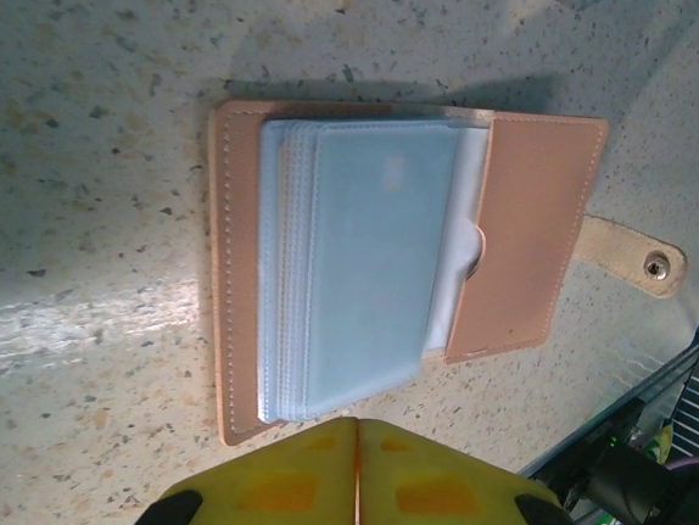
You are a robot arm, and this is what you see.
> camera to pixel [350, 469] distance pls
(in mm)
70
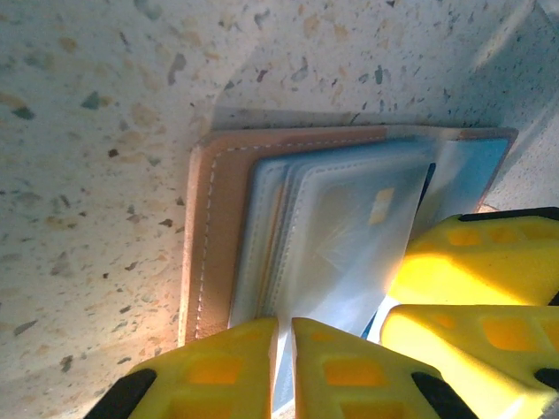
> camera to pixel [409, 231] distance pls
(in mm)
119
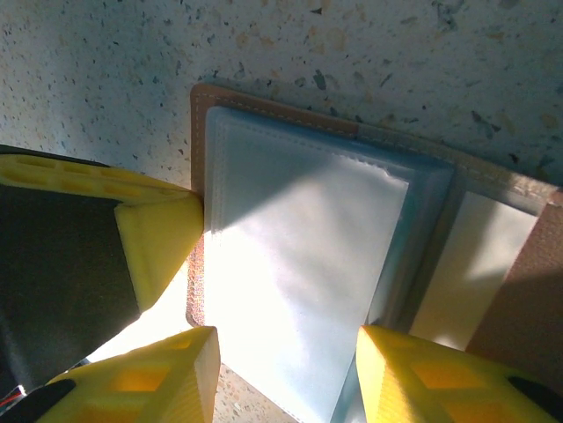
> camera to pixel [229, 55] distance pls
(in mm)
103
